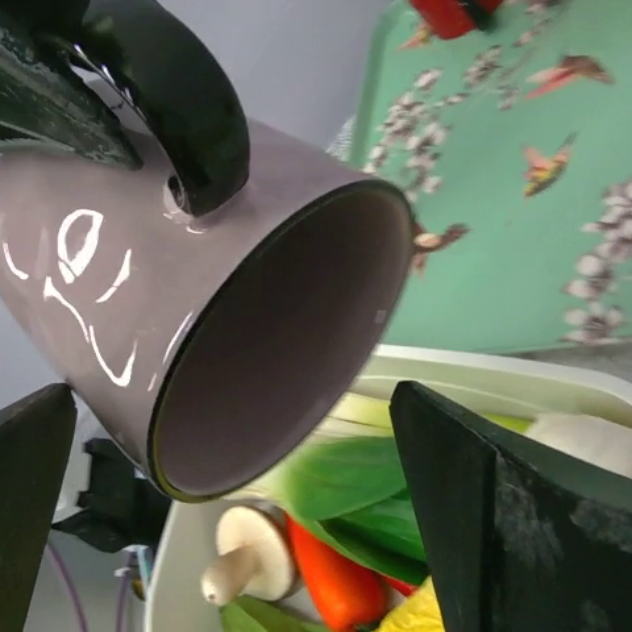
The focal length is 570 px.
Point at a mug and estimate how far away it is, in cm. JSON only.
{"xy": [196, 273], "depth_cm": 10.0}
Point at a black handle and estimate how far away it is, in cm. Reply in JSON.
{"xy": [131, 42], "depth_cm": 9.3}
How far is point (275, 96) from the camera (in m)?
0.680
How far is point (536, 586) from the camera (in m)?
0.078
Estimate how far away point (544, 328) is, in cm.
37.9
